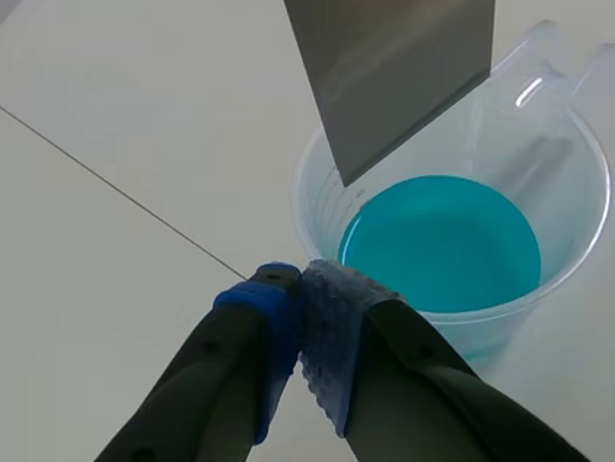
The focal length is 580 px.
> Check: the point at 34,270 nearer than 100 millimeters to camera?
no
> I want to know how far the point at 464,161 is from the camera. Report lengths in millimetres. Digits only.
237
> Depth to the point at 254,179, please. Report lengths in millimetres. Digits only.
299
